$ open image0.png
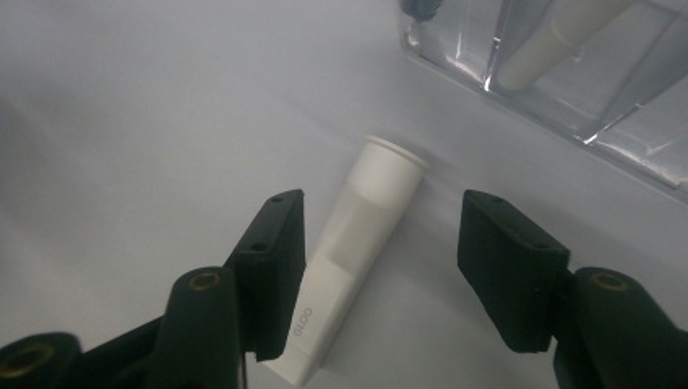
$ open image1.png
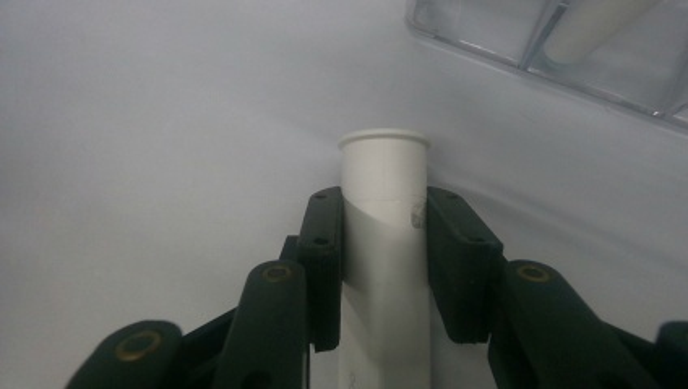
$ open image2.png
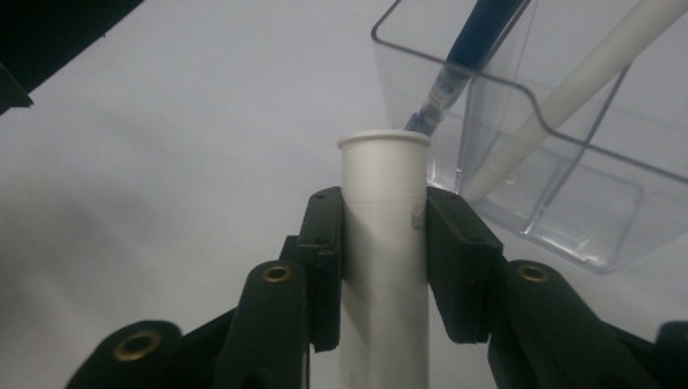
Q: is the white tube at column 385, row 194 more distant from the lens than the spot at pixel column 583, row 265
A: no
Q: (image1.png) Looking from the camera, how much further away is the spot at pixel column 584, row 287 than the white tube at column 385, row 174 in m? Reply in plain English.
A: I'd say 0.023 metres.
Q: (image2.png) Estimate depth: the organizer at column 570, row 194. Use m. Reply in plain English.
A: Approximately 0.139 metres.
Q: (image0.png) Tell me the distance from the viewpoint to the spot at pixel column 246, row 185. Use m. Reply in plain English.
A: 0.161 metres from the camera.
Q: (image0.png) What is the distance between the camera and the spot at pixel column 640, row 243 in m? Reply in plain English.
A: Maybe 0.119 metres.
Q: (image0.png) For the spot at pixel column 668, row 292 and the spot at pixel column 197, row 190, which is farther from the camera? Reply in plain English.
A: the spot at pixel column 197, row 190
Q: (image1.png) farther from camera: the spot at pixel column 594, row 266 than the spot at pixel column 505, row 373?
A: yes
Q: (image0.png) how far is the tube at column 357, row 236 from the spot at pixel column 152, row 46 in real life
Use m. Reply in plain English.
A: About 0.159 metres apart.
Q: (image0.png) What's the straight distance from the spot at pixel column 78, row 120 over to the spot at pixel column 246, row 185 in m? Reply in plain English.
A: The distance is about 0.114 metres.
